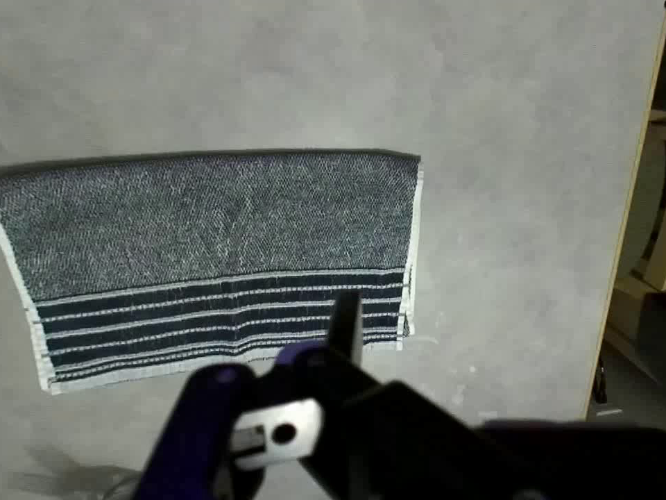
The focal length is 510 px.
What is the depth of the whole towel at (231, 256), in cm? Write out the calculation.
Real size ≈ 41.7 cm
Edges: (15, 285), (418, 231)
Size in the image = √((418 - 15)² + (285 - 231)²) = 407 px
Depth = focal length · real size / size in the image = 510 · 41.7 / 407 = 52.3 cm
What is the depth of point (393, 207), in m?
0.579
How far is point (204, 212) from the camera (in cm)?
52.6
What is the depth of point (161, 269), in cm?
53.7
